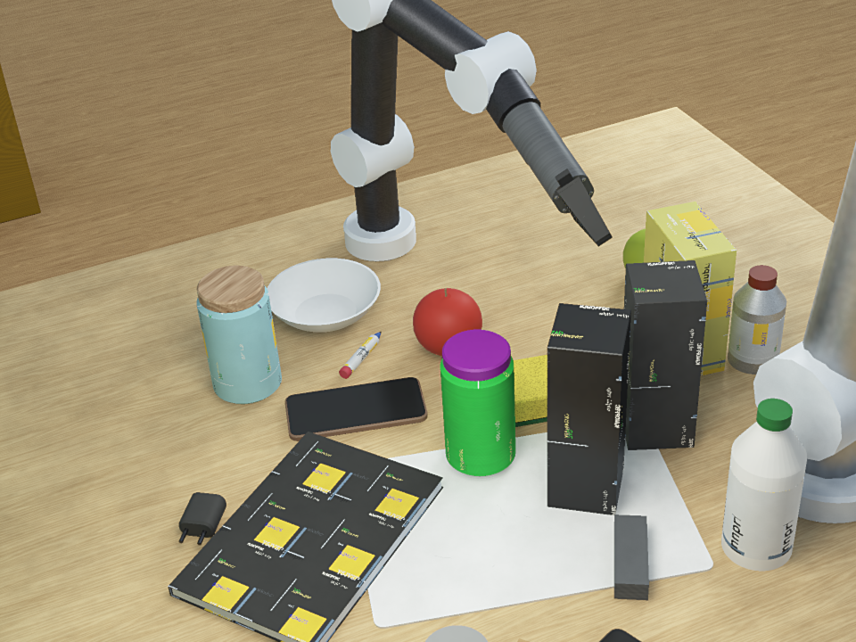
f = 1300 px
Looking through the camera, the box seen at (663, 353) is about 1.3 metres away.
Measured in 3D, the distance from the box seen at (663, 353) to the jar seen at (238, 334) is 0.4 metres.
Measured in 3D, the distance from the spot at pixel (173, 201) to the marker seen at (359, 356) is 2.0 metres.
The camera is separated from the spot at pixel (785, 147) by 3.5 metres.
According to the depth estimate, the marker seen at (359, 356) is 1.5 metres from the camera.
